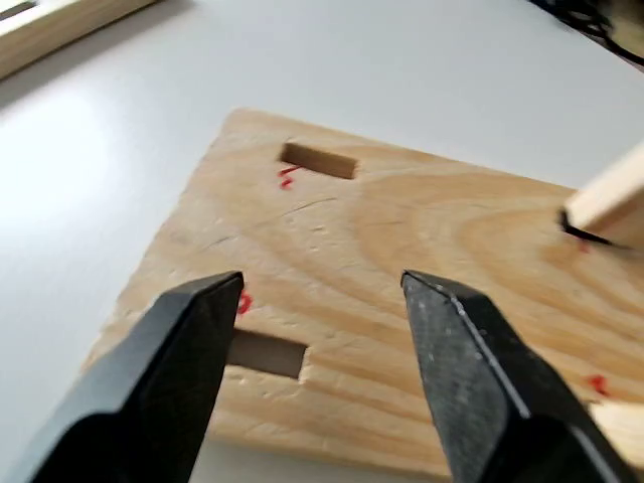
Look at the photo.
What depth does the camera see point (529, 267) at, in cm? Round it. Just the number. 14
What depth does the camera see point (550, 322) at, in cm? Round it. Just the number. 13
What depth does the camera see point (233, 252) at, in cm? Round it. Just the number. 13
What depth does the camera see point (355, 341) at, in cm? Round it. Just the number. 12
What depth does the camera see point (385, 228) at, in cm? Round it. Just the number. 14
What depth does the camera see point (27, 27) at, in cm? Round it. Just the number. 18
